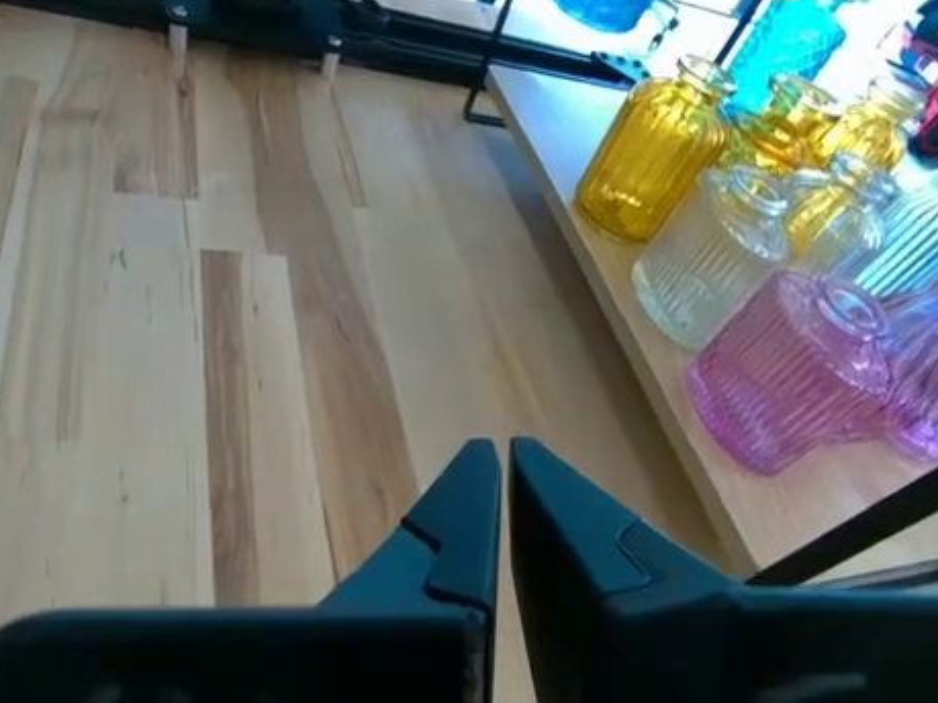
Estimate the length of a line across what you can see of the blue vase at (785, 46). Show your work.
True span ≈ 5.2 cm
Edges: (757, 24), (818, 72)
Apparent span = √((818 − 757)² + (72 − 24)²) = 78 px
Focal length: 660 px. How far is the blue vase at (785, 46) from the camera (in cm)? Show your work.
Depth = focal length × true span / apparent span = 660 × 5.2 / 78 = 44.0 cm
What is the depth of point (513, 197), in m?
0.473
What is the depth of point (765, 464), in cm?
29.9
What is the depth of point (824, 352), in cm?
26.6
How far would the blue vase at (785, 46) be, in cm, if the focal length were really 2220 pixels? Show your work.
Depth = focal length × true span / apparent span = 2220 × 5.2 / 78 = 148.0 cm
